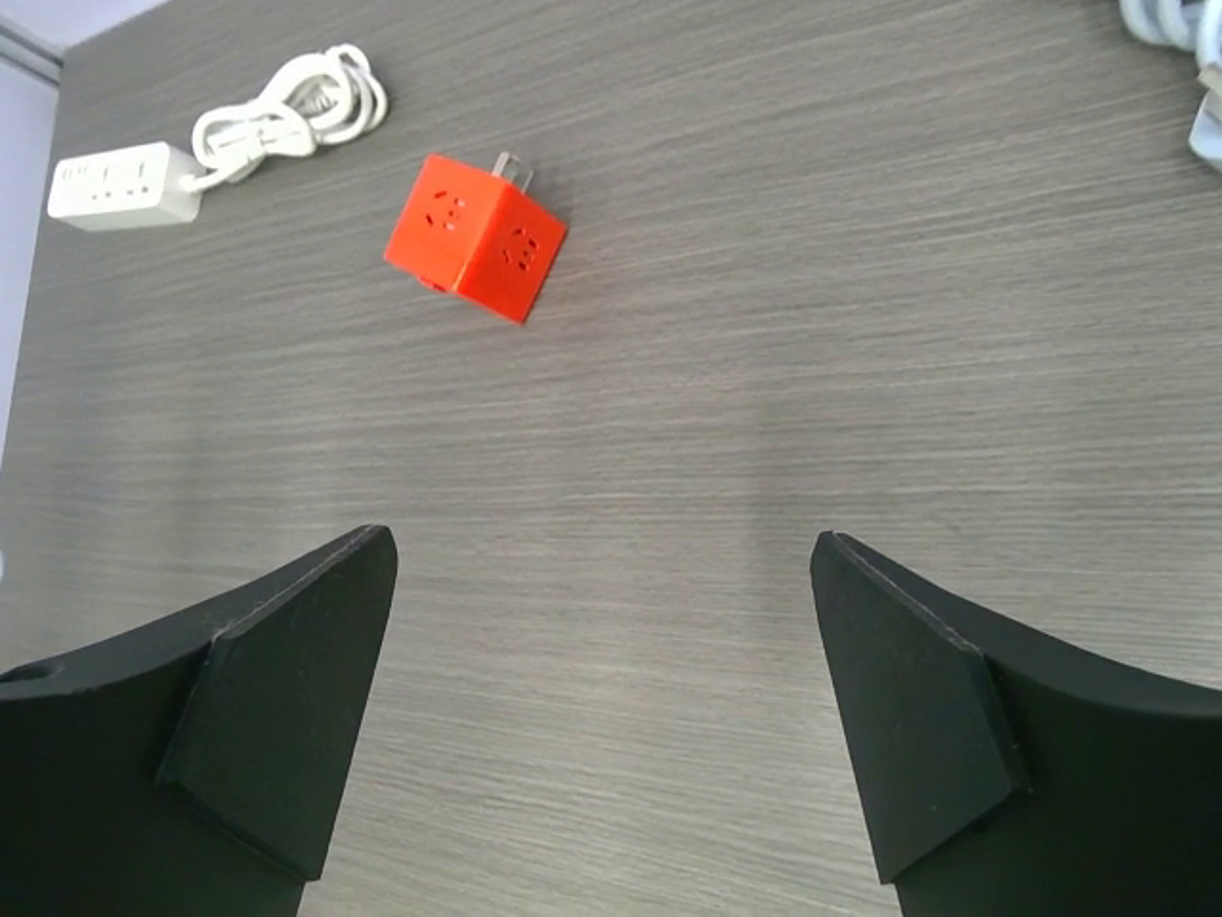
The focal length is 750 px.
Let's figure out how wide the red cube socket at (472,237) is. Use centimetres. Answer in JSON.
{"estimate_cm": 7.8}

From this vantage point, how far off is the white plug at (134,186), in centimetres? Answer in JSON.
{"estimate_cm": 55.4}

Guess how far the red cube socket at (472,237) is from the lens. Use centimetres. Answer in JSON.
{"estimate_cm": 35.6}

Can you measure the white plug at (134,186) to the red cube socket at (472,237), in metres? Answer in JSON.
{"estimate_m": 0.366}

